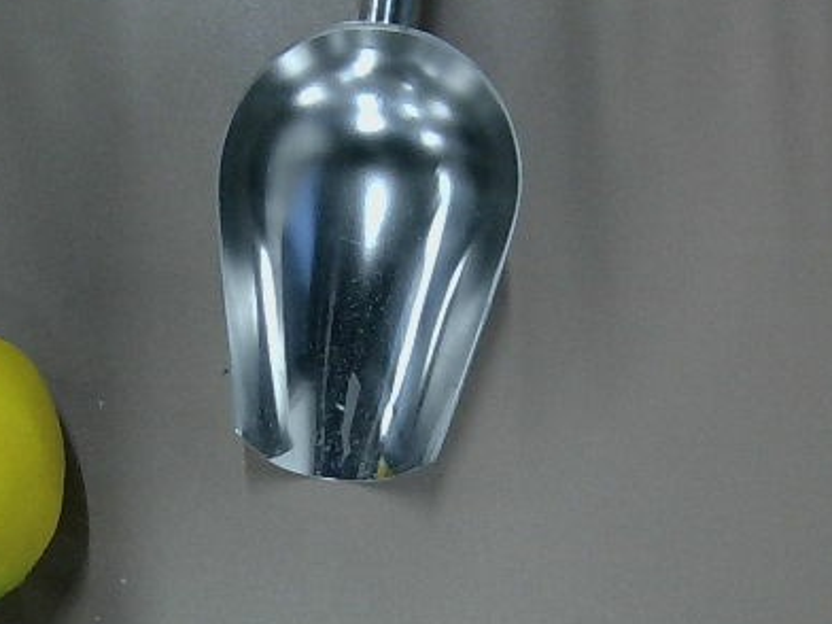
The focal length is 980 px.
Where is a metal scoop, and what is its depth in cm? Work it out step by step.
Location: (370, 158)
Edge pixels: (221, 215), (514, 215)
Apparent size = 514 - 221 = 293 px
Physical size ~ 9.6 cm
Distance = focal length * physical size / apparent size = 980 * 9.6 / 293 = 32.1 cm
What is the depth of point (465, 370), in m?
0.338
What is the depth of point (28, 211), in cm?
35.2
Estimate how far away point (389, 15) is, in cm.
30.8
